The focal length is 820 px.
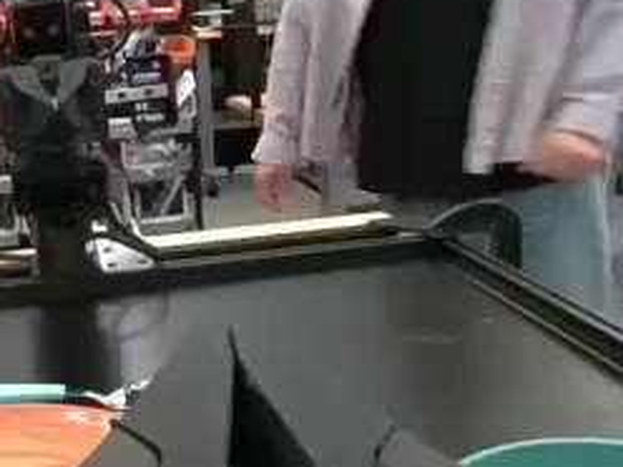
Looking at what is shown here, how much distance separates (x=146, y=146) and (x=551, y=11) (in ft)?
4.432

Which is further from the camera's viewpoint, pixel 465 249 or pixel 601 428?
pixel 465 249

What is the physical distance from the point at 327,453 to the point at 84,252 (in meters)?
0.678

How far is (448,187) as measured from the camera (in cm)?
108.0

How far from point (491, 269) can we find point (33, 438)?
0.425 meters

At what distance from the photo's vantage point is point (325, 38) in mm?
1092

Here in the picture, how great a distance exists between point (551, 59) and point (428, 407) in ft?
2.050

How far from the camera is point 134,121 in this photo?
6.912 feet

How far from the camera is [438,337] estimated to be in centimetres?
62.0

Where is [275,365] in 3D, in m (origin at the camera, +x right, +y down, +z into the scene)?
(-0.004, 0.015, 0.092)

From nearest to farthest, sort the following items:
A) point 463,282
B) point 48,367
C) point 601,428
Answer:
point 601,428 < point 48,367 < point 463,282

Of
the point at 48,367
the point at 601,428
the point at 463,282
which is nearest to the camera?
the point at 601,428

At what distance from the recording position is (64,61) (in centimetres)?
58.9

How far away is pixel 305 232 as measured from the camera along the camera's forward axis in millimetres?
822

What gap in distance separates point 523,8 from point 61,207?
0.597 metres

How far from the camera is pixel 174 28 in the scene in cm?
217.7

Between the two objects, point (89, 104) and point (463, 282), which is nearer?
point (89, 104)

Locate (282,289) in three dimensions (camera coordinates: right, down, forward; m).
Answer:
(-0.028, 0.048, 0.714)

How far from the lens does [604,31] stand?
3.403 ft

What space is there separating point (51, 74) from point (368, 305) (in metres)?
0.308

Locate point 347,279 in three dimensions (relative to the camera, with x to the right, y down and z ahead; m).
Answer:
(0.028, 0.040, 0.739)

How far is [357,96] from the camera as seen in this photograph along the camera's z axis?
3.695 feet

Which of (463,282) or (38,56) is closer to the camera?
(38,56)
